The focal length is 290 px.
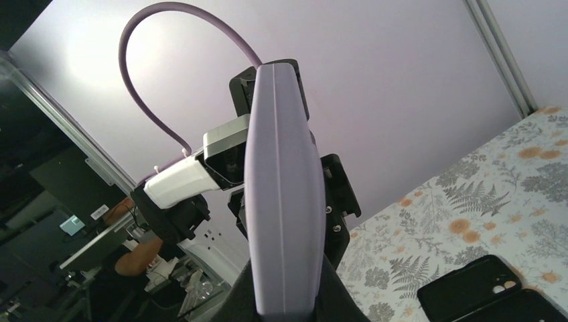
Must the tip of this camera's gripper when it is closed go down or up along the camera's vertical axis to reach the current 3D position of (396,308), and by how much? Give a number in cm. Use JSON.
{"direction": "down", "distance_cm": 23.9}

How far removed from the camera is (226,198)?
870mm

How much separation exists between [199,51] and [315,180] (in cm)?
75.1

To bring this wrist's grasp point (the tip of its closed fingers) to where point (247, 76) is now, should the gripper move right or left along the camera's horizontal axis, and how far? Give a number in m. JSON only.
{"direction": "left", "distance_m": 0.038}

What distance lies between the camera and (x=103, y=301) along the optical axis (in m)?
3.25

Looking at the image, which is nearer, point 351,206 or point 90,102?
point 351,206

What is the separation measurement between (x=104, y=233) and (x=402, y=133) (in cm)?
101.1

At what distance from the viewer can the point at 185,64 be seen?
73.0 centimetres

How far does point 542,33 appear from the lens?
0.61 metres

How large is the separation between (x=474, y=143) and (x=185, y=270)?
1.32m

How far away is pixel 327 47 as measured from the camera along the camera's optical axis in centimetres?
73.0

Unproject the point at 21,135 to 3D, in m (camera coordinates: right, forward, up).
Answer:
(-3.478, 3.758, 0.365)

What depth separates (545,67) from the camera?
25.98 inches

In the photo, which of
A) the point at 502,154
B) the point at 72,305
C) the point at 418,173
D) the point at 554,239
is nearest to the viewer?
the point at 554,239

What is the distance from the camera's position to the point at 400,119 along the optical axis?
791 millimetres

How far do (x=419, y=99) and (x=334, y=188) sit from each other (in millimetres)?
658

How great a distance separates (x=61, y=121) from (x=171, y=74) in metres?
0.33

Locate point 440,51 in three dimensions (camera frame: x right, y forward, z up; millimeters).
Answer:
(400, 735, 289)

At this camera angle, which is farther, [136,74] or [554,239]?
[136,74]

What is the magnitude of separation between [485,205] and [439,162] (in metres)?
0.25

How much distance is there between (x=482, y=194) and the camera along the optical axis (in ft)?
2.05

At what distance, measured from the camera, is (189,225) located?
0.52 meters

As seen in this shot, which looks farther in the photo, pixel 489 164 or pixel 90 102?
pixel 90 102

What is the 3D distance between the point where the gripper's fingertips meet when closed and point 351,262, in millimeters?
677

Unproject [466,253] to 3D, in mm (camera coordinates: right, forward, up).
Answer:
(342, 537, -169)

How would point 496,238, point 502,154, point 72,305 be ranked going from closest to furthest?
1. point 496,238
2. point 502,154
3. point 72,305

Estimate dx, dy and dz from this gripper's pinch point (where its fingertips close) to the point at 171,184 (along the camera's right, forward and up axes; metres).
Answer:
(-0.175, 0.343, 0.002)
